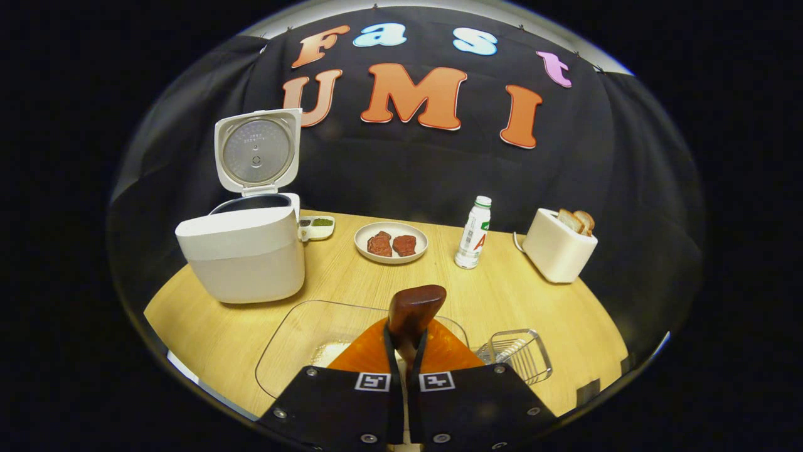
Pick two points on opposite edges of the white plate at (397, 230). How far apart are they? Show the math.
Real size: about 20.8 cm
Edges: (355, 242), (428, 242)
Size in pixels = 428 - 355 = 73 px
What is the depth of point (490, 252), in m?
0.56
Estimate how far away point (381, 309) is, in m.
0.34
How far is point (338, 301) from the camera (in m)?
0.35
